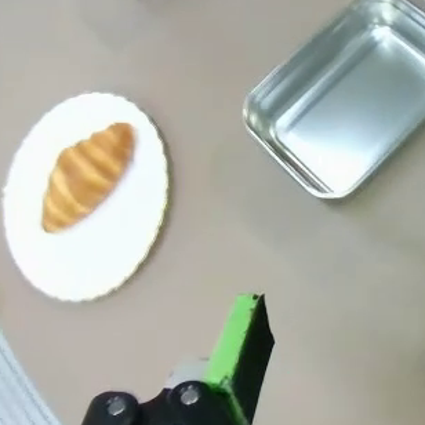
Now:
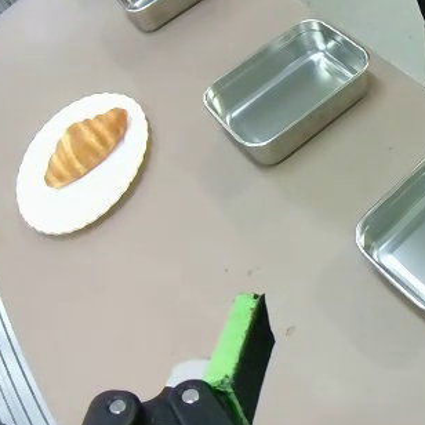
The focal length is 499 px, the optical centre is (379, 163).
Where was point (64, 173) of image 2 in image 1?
[64, 219]
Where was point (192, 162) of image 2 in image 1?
[233, 193]
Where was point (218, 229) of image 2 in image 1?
[287, 291]
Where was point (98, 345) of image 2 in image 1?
out of view
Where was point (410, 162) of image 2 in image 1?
out of view
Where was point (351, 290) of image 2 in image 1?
out of view
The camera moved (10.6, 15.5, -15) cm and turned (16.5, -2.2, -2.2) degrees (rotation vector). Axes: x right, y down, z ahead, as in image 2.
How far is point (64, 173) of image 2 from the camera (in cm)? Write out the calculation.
Same point in image 1: (64, 219)
Lens distortion: too large to triangulate
Depth ≈ 56.5 cm
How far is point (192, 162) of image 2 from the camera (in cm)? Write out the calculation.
Same point in image 1: (233, 193)
Lens distortion: too large to triangulate
Depth ≈ 58.8 cm
